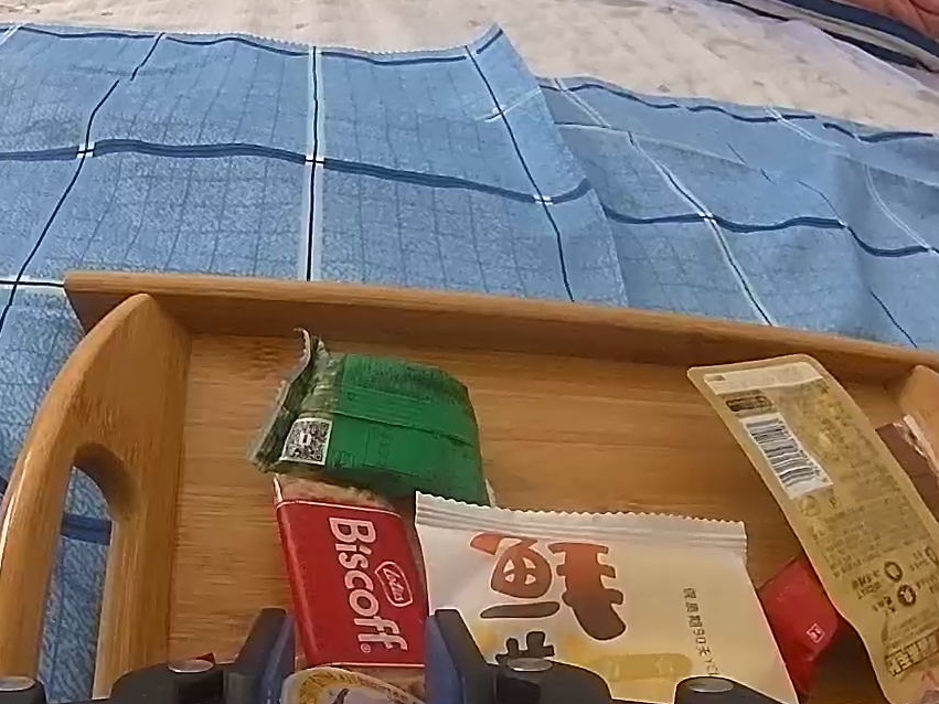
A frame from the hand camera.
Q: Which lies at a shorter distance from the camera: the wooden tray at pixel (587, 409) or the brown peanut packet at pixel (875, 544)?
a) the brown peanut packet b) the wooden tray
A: a
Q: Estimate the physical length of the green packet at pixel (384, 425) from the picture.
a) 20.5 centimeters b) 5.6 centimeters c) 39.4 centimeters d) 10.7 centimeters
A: b
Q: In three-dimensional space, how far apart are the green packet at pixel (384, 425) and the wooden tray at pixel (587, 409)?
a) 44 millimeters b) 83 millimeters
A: b
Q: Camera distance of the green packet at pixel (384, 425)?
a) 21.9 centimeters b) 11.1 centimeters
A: a
